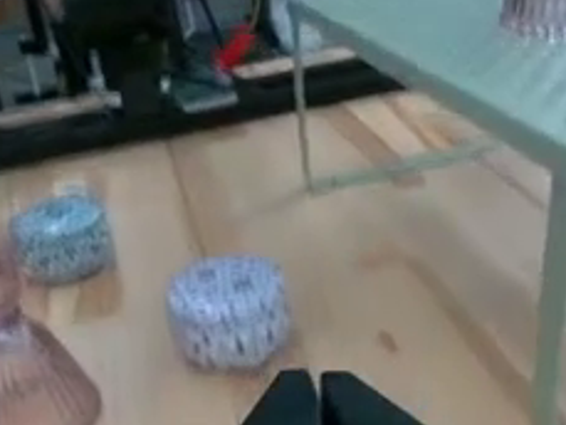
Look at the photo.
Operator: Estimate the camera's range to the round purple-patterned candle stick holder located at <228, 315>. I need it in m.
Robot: 0.382 meters from the camera.
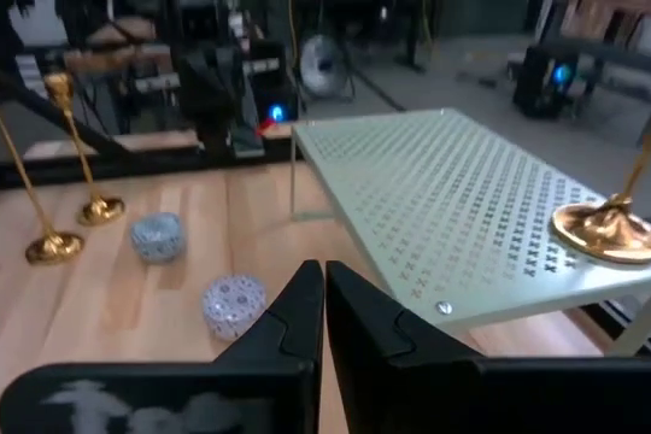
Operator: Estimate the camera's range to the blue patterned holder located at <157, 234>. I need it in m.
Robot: 0.458 meters from the camera.
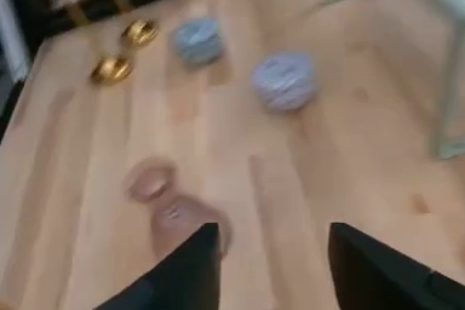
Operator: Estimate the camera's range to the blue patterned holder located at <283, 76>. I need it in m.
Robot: 0.389 meters from the camera.
